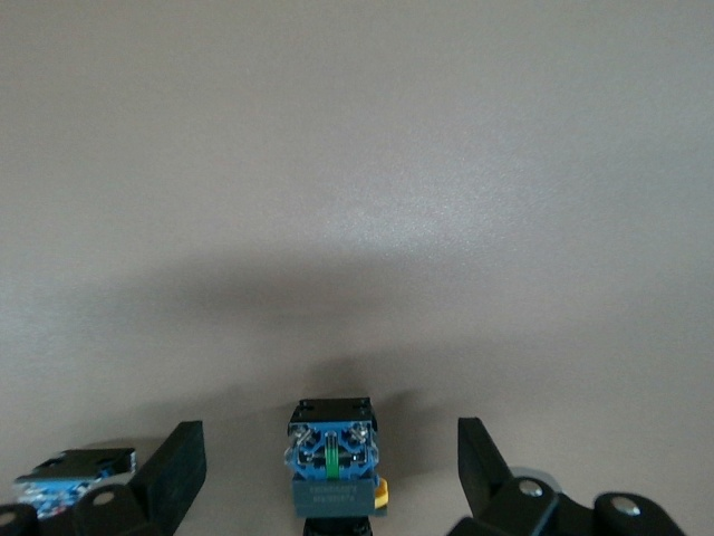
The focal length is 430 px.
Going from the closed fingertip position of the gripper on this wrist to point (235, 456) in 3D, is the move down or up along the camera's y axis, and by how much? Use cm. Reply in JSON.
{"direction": "down", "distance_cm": 2.6}

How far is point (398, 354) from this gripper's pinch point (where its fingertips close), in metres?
0.049

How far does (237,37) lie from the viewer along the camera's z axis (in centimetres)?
19.2

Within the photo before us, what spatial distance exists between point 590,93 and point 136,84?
0.205 meters

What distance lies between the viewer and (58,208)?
19.3cm

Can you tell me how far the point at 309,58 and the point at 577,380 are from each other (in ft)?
0.625

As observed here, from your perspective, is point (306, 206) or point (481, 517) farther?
point (306, 206)

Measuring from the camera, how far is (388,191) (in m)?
0.194

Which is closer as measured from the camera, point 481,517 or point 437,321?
point 481,517

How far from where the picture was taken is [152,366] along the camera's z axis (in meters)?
0.196

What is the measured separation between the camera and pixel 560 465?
0.653 feet

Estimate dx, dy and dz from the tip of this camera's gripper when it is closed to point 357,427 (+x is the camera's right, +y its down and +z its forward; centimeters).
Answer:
(1.0, 0.4, 1.0)

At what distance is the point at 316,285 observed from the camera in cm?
19.5

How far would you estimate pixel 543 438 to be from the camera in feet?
0.651

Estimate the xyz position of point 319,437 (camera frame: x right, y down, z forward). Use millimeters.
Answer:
(-16, 68, 174)

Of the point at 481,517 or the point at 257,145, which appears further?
the point at 257,145

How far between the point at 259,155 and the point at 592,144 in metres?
0.151

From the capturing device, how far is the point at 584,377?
0.198 m

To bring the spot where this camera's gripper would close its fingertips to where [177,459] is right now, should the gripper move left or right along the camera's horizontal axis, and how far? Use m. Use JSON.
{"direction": "left", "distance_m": 0.043}

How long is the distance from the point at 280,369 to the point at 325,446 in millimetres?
41

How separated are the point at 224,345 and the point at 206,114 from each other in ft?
0.343

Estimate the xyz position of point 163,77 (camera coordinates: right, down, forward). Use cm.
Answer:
(-8.8, -8.6, 19.2)

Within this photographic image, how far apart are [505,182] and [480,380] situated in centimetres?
9.1

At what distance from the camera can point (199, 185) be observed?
19.4cm

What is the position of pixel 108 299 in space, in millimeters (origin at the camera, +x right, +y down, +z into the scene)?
(-114, 14, 195)
